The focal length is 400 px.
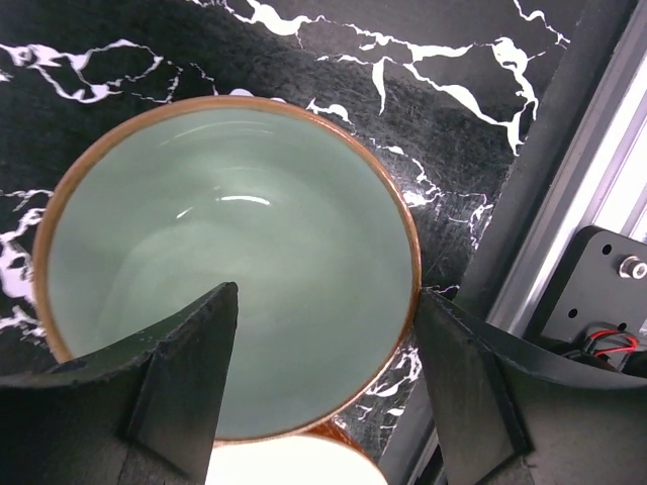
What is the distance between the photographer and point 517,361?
8.0cm

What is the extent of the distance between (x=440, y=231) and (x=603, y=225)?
101mm

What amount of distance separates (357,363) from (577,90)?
189 millimetres

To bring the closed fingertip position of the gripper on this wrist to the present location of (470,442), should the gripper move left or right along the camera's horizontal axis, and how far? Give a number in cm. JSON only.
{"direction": "right", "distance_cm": 3.5}

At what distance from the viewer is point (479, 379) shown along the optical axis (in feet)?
0.28

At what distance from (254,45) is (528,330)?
21.4 centimetres

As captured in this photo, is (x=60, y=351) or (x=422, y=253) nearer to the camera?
(x=60, y=351)

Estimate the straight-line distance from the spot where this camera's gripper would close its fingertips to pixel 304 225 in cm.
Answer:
3.0

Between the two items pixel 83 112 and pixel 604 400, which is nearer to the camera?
pixel 604 400

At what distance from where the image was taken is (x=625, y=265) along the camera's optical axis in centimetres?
22.2

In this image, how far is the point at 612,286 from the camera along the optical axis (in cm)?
22.4

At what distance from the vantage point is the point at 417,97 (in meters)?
0.18

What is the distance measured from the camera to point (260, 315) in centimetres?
16.7

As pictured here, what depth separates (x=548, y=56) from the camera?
187mm

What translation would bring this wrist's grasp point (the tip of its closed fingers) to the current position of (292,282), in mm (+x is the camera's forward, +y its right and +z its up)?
(16, -13, 5)

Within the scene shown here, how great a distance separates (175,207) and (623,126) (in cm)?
22.8

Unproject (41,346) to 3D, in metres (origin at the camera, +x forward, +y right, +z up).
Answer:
(0.183, -0.133, -0.046)

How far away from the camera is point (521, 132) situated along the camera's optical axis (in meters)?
0.20

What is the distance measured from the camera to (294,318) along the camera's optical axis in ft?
0.54

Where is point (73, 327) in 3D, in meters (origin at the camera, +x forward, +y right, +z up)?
(0.130, -0.084, -0.027)

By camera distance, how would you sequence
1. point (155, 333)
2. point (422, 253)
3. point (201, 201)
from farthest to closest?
point (422, 253)
point (201, 201)
point (155, 333)

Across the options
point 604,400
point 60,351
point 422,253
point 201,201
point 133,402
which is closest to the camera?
point 604,400

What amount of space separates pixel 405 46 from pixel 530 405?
0.16 metres

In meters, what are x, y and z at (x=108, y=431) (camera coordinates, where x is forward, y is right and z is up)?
(0.064, -0.036, -0.030)

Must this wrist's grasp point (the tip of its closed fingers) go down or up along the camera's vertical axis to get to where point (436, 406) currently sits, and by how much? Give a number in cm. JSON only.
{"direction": "down", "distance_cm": 3.0}

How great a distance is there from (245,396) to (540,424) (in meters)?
0.12

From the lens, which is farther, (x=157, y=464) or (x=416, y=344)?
(x=416, y=344)
